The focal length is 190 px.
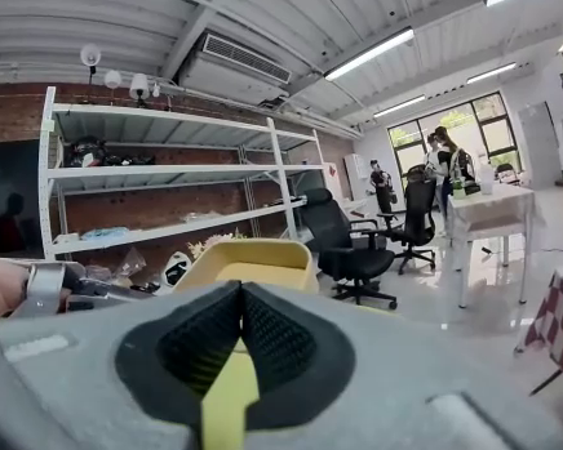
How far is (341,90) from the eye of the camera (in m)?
3.431

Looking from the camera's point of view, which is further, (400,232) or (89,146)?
(400,232)

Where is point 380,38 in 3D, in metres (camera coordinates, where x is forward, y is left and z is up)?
(1.828, -1.479, 2.329)

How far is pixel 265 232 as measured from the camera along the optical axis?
283.8 centimetres

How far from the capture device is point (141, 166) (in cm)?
103.7

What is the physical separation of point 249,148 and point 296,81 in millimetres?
1504

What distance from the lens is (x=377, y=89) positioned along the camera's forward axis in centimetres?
357.6

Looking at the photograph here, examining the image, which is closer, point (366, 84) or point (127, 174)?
point (127, 174)

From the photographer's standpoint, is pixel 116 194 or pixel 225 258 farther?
pixel 116 194

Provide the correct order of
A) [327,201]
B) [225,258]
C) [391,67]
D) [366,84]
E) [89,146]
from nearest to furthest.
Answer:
[225,258] → [89,146] → [327,201] → [391,67] → [366,84]

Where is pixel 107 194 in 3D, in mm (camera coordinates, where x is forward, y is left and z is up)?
(1335, 1578, 228)

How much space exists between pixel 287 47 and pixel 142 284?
2.979 metres

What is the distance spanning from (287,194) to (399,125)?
5.361 metres

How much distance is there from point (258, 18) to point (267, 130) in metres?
1.291

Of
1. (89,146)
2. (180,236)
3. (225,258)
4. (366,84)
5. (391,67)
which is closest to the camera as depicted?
(225,258)

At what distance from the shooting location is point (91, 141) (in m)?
0.851

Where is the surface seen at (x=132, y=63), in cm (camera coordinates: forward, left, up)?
(139.6, 173.0, 192.8)

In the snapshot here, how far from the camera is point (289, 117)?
3333 mm

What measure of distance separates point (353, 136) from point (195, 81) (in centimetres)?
518.2

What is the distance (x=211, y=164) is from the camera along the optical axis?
7.249 ft

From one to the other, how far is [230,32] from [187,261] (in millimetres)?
2446

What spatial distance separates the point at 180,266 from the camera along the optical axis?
1397mm

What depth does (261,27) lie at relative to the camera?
152.0cm
